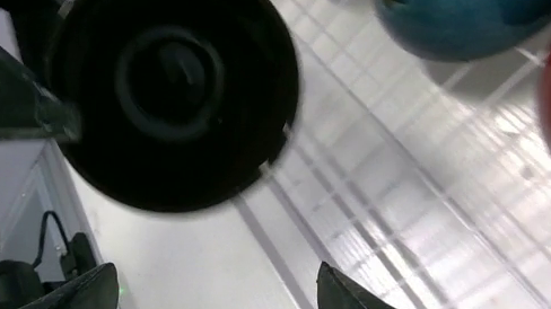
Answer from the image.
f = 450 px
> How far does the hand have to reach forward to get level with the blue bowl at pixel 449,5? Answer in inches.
5.8in
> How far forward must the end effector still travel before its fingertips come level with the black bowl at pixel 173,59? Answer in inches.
4.3in
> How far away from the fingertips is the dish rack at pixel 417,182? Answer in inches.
8.9in
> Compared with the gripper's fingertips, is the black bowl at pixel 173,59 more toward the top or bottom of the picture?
top
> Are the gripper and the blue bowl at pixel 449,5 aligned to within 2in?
no
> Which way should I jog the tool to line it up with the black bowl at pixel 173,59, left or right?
left
